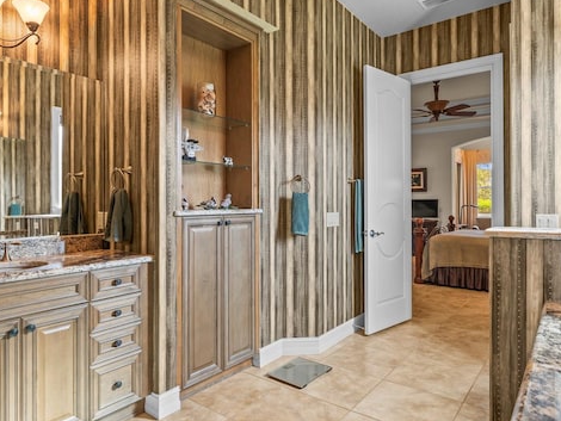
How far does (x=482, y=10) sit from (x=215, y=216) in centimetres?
313

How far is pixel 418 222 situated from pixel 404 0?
508cm

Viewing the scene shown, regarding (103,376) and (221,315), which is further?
(221,315)

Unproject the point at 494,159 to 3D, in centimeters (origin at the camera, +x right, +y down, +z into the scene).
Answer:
(190, -46, 359)

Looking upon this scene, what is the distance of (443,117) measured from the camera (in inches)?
314

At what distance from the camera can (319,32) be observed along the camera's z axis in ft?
11.0

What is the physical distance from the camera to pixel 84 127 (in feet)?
8.41

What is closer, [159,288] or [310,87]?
[159,288]

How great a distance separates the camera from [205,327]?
261cm

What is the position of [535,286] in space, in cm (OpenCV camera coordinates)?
(108, 32, 175)

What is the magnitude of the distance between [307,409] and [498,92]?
306cm

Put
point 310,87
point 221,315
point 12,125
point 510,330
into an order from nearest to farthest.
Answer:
point 510,330, point 12,125, point 221,315, point 310,87

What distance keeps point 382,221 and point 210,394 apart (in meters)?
2.17

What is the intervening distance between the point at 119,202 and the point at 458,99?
6032 mm

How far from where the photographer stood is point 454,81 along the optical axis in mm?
6060

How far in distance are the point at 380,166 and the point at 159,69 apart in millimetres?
2261

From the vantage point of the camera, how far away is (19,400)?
5.91ft

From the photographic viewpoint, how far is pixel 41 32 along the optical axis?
2.40 meters

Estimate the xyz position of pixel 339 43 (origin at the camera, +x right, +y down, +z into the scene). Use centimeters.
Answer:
(53, -151, 358)

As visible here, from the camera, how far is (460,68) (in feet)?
12.5

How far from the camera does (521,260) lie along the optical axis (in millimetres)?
1770

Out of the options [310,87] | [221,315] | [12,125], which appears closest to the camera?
[12,125]

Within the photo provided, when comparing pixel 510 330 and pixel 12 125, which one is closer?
pixel 510 330
